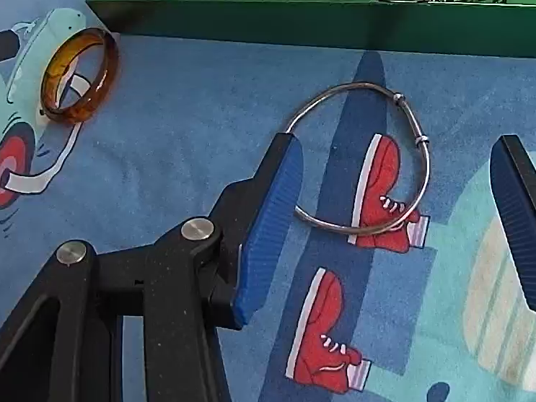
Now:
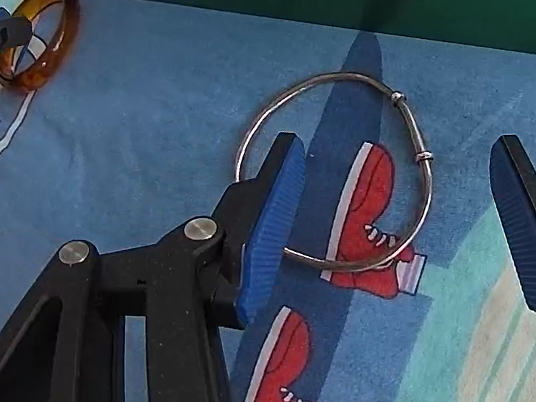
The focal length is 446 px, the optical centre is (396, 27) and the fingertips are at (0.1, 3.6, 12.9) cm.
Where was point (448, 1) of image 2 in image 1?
[433, 22]
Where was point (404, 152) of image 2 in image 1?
[406, 139]
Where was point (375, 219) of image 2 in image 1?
[387, 192]
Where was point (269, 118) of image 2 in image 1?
[298, 123]
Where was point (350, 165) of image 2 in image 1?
[365, 153]
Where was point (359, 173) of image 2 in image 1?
[372, 158]
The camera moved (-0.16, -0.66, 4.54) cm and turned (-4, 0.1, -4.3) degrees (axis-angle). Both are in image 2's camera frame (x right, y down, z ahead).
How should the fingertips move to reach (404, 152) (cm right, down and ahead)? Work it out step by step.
In image 1: (406, 139)
Lens distortion: small
With the camera's turn undone = (406, 139) rotated by (4, -0.1, 4.3) degrees = (398, 107)
Shift in y = 107 - 152 = -45 px
Pixels from centre = 107 - 27 = 80 px
Depth = (focal length · move down - pixels from centre · move ahead) / shift = (446 · (-0.66) - 80 · 4.54) / (-45) = (-294.36 - 363.2) / (-45) = -657.56 / (-45) = 14.6 cm
Right of the camera = (x - centre x) · depth / focal length = (404 - 396) · 14.6 / 446 = 0.3 cm
Down from the camera = (y - centre y) · depth / focal length = (152 - 27) · 14.6 / 446 = 4.1 cm
From the fingertips = (right, down, depth) - fingertips = (0.3, 4.1, 14.6) - (0.1, 3.6, 12.9) = (0.2, 0.5, 1.7) cm
Between the fingers? maybe
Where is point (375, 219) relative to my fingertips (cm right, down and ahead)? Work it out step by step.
In image 1: (387, 192)
Lens distortion: significant, but it mostly cancels in the depth
With the camera's turn undone = (387, 192) rotated by (4, -0.1, 4.3) degrees = (376, 156)
Shift in y = 156 - 219 = -63 px
Pixels from centre = 156 - 27 = 129 px
Depth = (focal length · move down - pixels from centre · move ahead) / shift = (446 · (-0.66) - 129 · 4.54) / (-63) = (-294.36 - 585.66) / (-63) = -880.02 / (-63) = 14.0 cm
Right of the camera ≈ -0.7 cm
Down from the camera ≈ 6.4 cm
From the fingertips = (right, down, depth) - fingertips = (-0.7, 6.4, 14.0) - (0.1, 3.6, 12.9) = (-0.8, 2.8, 1.1) cm
Between the fingers? no
